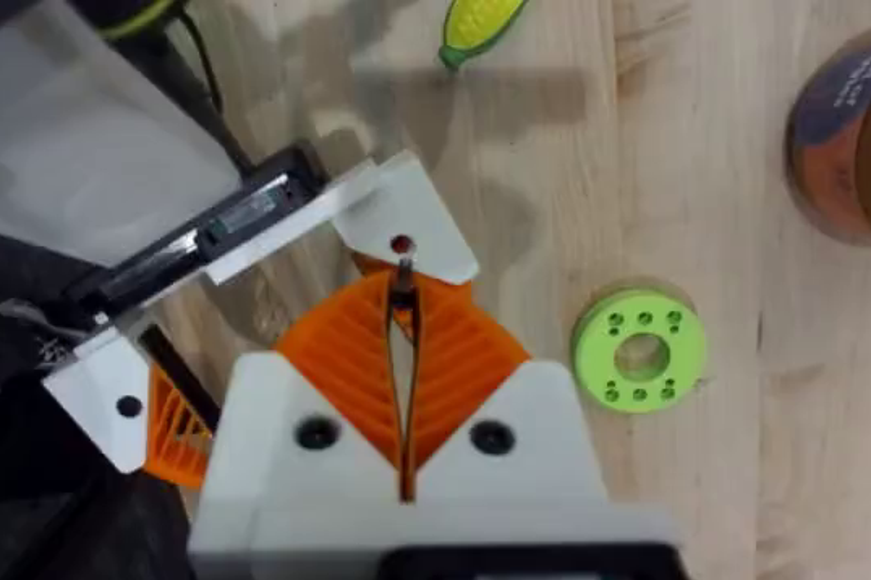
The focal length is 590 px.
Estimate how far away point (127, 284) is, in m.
0.215
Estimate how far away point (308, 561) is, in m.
0.096
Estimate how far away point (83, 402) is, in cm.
23.9
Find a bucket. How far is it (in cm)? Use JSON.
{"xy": [842, 154], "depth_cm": 32.8}
